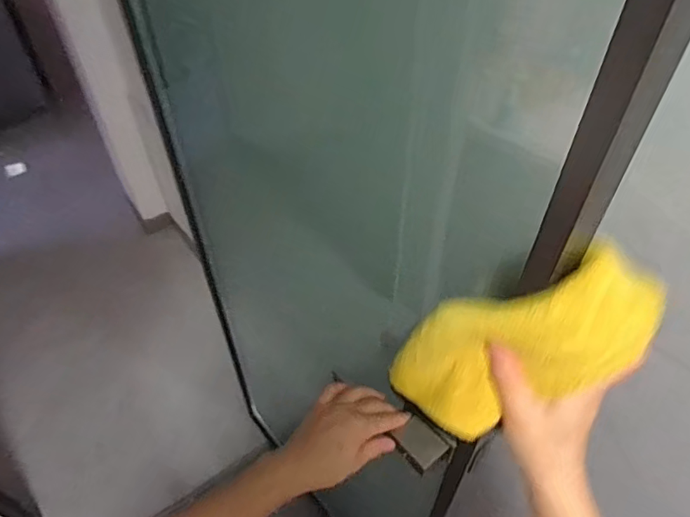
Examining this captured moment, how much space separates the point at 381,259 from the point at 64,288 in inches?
50.95

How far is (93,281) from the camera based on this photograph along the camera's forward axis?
1985 millimetres

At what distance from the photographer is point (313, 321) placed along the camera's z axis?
1.62 metres

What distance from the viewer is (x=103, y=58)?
1.71 m

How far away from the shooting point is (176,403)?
1859 millimetres

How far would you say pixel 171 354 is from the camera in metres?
1.93

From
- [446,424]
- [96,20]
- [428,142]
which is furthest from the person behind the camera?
[96,20]

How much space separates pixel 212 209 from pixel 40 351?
3.256ft

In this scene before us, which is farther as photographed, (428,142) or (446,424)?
(428,142)

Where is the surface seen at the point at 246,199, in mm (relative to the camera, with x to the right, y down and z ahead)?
(-292, -175, 1449)

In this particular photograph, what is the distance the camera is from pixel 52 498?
160.6 cm

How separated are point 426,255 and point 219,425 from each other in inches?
41.24

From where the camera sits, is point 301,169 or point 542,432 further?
point 301,169

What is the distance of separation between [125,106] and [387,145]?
1.12 metres

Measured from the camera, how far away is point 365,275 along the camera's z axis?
1602 mm

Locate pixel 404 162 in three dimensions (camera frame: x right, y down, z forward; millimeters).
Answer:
(167, -273, 1428)

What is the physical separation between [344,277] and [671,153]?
126.9 cm

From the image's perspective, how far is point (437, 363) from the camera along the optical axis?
0.41m

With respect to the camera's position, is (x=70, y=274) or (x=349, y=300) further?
(x=70, y=274)

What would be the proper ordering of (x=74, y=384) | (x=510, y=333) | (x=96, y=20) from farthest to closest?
(x=74, y=384) > (x=96, y=20) > (x=510, y=333)

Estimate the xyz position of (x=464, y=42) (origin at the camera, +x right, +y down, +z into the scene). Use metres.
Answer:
(0.273, -0.498, 1.168)

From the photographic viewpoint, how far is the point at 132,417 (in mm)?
1794

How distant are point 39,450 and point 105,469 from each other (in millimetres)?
233
